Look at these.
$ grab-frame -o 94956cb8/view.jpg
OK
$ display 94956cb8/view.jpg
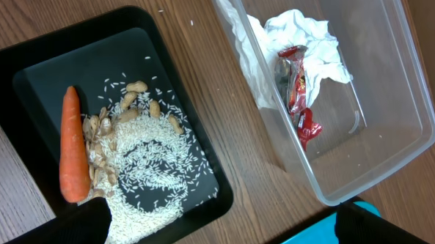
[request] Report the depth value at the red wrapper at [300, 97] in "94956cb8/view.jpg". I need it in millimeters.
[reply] 297
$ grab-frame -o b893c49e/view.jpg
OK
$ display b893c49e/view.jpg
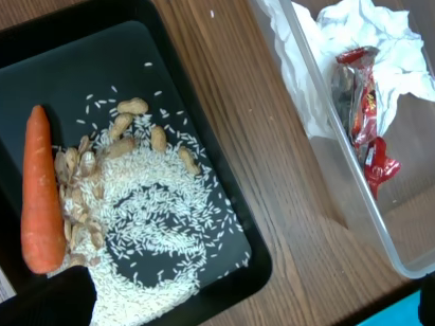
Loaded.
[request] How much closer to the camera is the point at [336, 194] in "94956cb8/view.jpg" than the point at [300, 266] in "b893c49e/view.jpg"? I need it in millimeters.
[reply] 75
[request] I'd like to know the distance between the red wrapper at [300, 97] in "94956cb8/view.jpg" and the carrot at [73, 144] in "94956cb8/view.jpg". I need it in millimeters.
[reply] 275
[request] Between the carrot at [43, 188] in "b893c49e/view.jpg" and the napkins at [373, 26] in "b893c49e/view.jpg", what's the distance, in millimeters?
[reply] 325
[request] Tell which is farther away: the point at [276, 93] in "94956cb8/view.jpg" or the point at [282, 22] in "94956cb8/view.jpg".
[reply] point at [282, 22] in "94956cb8/view.jpg"
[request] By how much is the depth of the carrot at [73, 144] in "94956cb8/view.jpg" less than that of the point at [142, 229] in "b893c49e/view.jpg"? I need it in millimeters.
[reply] 46
